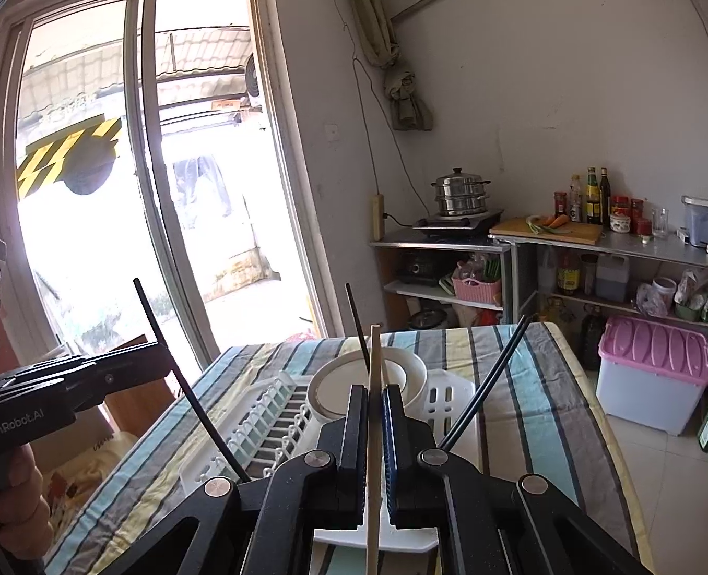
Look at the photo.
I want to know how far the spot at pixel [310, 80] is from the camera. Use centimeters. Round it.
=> The depth is 130 cm.
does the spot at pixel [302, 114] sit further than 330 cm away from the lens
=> no
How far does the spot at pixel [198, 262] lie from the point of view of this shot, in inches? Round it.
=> The spot at pixel [198, 262] sits about 110 in away.
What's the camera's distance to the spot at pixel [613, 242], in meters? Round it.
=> Roughly 0.88 m.
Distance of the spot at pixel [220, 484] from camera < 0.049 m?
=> no
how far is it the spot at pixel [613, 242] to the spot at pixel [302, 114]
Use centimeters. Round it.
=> Around 140 cm, point to point.
